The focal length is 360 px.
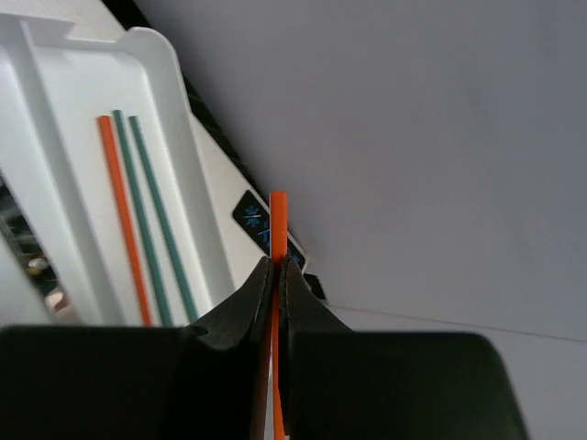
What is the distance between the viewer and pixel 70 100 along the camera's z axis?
21.2 cm

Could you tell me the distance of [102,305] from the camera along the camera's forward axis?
0.218 m

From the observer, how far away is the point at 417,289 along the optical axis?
329 millimetres

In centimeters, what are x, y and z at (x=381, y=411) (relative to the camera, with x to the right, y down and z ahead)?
(0.7, 1.5, 2.9)

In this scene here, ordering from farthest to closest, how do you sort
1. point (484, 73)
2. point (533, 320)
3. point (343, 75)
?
point (533, 320)
point (343, 75)
point (484, 73)

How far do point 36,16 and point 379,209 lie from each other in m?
0.242

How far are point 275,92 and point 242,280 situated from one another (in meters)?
0.160

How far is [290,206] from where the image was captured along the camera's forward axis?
34.8 centimetres

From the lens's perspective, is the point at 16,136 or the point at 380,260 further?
the point at 380,260

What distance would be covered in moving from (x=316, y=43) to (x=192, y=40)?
10.6 centimetres

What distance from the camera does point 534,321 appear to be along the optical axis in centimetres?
28.0

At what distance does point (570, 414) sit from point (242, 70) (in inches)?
13.02

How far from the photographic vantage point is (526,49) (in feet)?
0.526

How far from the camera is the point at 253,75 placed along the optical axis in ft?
0.837

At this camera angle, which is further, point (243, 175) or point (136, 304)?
point (243, 175)

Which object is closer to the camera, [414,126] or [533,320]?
[414,126]

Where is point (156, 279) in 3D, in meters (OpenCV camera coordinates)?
(-0.096, 0.038, 0.251)

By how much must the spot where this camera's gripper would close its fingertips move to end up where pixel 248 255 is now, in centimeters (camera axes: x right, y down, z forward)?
(-3.5, 1.0, 17.7)

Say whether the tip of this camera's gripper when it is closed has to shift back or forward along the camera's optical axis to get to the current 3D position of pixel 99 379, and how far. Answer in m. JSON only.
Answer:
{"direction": "back", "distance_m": 0.118}

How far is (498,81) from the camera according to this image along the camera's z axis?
0.577 feet

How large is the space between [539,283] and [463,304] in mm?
67

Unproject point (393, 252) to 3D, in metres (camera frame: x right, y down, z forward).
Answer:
(0.087, 0.024, 0.315)

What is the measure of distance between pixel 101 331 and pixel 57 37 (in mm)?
228

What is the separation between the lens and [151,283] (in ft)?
0.815

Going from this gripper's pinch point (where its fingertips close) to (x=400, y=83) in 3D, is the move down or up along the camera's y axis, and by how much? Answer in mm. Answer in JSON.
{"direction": "up", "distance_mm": 97}

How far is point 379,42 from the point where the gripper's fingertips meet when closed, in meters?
0.134

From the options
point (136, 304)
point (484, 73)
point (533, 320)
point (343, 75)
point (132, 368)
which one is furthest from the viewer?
point (533, 320)
